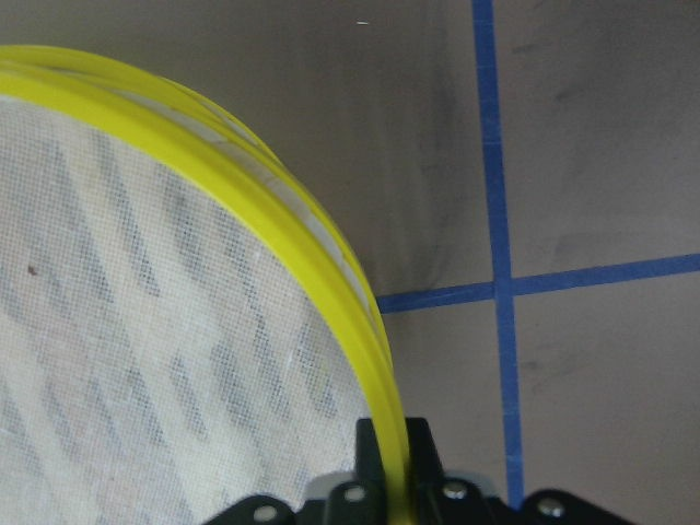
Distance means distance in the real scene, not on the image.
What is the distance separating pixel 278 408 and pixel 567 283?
17.9 cm

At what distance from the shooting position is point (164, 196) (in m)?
0.146

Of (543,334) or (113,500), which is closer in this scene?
(113,500)

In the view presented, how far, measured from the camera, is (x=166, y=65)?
0.788ft

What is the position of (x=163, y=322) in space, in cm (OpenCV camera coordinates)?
(-6.2, 2.0, 16.1)

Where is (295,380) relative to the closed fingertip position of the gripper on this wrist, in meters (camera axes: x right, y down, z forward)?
(-0.030, -0.022, 0.001)

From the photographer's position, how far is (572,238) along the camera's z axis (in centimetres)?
26.7

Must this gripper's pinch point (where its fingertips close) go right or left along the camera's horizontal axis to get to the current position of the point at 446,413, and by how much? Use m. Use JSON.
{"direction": "right", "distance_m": 0.040}

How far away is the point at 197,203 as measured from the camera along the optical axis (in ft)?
0.479

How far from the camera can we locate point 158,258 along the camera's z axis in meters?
0.154

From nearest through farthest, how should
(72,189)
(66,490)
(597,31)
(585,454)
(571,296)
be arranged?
(72,189), (66,490), (597,31), (571,296), (585,454)

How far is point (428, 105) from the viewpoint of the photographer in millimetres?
250

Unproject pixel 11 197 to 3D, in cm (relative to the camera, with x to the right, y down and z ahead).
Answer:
(-10.1, -1.8, 14.8)

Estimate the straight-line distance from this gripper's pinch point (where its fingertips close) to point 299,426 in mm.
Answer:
31

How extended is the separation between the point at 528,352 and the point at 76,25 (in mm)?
282

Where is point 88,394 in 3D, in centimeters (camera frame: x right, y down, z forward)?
(-9.1, 4.6, 17.1)

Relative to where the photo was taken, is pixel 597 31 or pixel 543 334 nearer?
pixel 597 31

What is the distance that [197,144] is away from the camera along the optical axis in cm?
10.7

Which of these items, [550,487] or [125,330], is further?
[550,487]

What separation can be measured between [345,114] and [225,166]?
15.2cm

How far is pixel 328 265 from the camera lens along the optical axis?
0.115 m

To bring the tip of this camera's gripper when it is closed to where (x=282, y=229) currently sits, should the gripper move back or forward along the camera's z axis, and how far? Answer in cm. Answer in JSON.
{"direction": "back", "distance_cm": 5.0}

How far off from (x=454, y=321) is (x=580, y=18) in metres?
0.163

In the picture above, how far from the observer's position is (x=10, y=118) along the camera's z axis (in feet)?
0.452

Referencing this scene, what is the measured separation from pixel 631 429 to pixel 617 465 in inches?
0.95

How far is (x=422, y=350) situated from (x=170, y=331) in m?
0.152

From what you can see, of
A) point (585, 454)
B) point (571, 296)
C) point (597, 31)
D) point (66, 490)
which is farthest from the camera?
point (585, 454)
